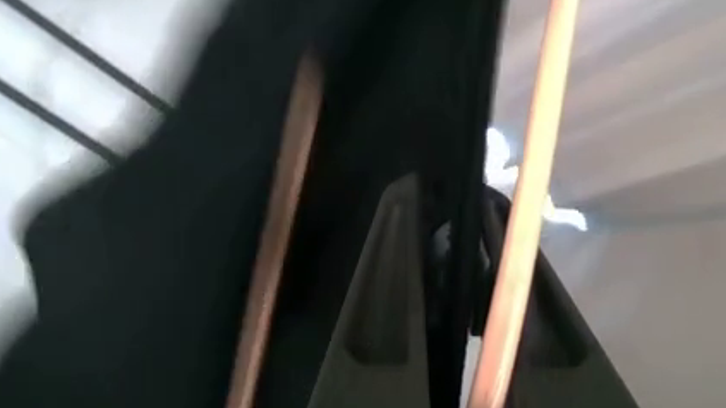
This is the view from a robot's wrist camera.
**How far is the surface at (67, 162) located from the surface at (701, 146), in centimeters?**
approx 127.8cm

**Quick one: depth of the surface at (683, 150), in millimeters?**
About 1199mm.

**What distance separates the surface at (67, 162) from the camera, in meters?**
Depth: 1.008m.

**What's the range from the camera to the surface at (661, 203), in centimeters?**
133.4cm.

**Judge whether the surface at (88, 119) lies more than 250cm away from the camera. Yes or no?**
no

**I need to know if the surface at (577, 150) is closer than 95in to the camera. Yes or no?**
yes

